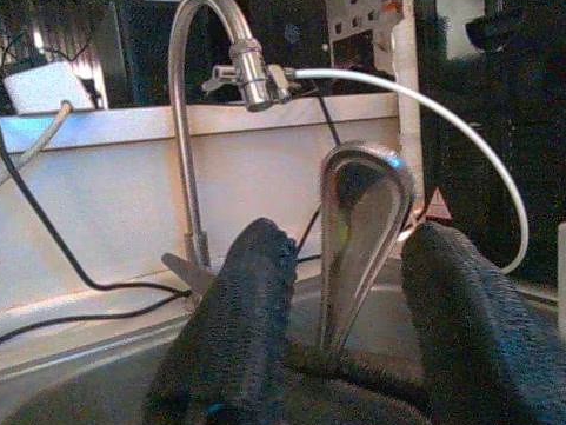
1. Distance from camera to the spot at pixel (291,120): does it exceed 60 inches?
No
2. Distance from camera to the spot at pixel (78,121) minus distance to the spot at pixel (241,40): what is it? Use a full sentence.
The extra depth of the spot at pixel (78,121) over the spot at pixel (241,40) is 5.3 inches.
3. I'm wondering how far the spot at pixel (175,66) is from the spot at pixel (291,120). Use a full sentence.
The distance from the spot at pixel (291,120) to the spot at pixel (175,66) is 7.3 inches.
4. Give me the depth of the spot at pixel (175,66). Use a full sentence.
From the viewpoint of this photo, the spot at pixel (175,66) is 19.3 inches away.
